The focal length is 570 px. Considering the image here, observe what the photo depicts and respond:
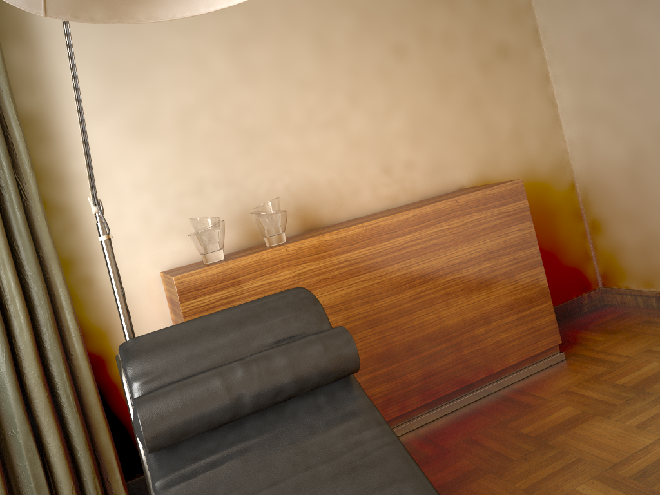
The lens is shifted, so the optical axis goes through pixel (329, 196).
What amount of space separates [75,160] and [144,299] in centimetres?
65

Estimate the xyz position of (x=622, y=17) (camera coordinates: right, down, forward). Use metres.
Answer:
(1.51, -0.92, 2.93)

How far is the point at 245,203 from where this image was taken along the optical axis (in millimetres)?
2641

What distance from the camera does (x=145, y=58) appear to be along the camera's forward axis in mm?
2521

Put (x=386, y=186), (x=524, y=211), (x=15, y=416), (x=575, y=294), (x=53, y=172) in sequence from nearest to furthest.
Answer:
(x=15, y=416) → (x=53, y=172) → (x=524, y=211) → (x=386, y=186) → (x=575, y=294)

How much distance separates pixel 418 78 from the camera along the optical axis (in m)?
3.07

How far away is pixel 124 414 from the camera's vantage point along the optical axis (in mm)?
2366

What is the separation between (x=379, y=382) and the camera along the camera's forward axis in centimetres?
234

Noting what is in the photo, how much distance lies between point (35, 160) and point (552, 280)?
9.03ft

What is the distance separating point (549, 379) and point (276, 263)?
137 cm

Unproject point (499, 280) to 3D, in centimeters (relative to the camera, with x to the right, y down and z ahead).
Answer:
(78, 39, 262)

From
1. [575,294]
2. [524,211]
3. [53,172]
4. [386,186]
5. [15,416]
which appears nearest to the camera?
[15,416]

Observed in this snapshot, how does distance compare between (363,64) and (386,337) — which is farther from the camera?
(363,64)

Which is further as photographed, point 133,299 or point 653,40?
point 653,40

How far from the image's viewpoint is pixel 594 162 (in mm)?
3288

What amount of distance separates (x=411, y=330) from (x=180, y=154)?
4.18 ft

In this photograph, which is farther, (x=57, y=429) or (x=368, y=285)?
(x=368, y=285)

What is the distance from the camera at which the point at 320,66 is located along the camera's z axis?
2.85 metres

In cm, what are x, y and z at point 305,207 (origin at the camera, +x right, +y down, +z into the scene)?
(-12, 5, 275)

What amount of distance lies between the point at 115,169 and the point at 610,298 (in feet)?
9.39

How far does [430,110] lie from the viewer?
3.08m

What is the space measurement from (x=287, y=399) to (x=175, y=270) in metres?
1.06

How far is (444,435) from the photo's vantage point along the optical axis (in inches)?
89.9
